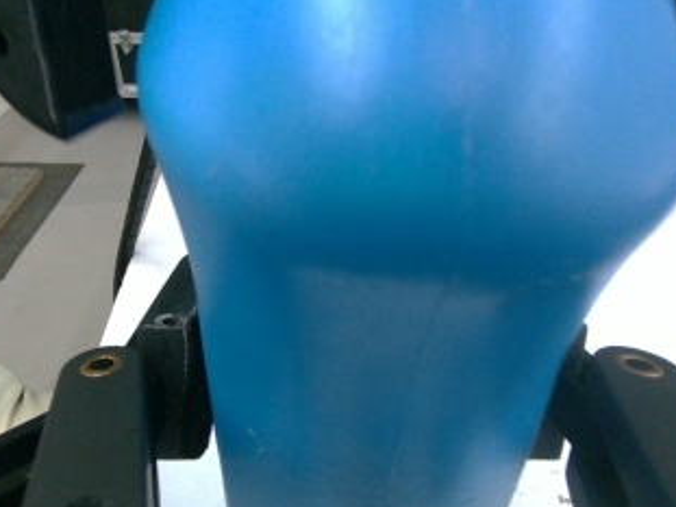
What's the z-distance of the point at (x=533, y=397) from the camera? (Unit: cm) Answer in a sentence.
In this image, the depth of the point at (x=533, y=397) is roughly 6.6 cm.

Which lies at a shorter distance from the camera: the point at (x=68, y=310) or the blue wall near (x=420, y=264)? Answer in a sentence.
Out of the point at (x=68, y=310) and the blue wall near (x=420, y=264), closest to the camera is the blue wall near (x=420, y=264).

the point at (x=190, y=303) further than 4.6 cm from cam
Yes

Which of the point at (x=79, y=240) or the point at (x=544, y=149) is the shorter distance from the camera? Answer in a sentence.
Checking the point at (x=79, y=240) against the point at (x=544, y=149), the one with less depth is the point at (x=544, y=149).

is the camera less than 9 cm away from the point at (x=498, y=275)
Yes

The point at (x=485, y=344) is how far from the camera? (Unit: cm) Answer in a sentence.
The scene depth at the point at (x=485, y=344) is 5.3 cm.

